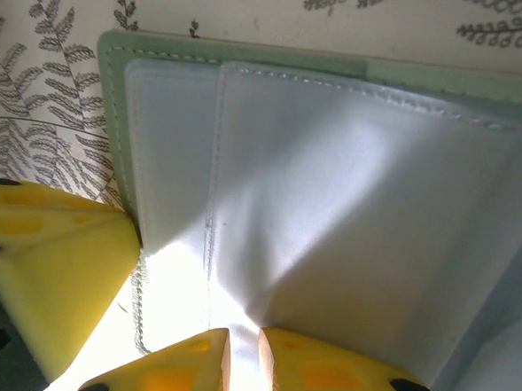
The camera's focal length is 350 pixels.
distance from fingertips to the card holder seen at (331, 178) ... 0.052 meters
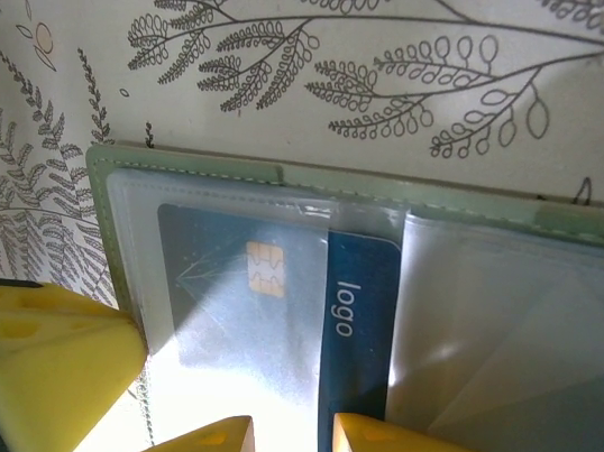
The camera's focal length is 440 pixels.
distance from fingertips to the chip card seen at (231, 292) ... 0.034 meters
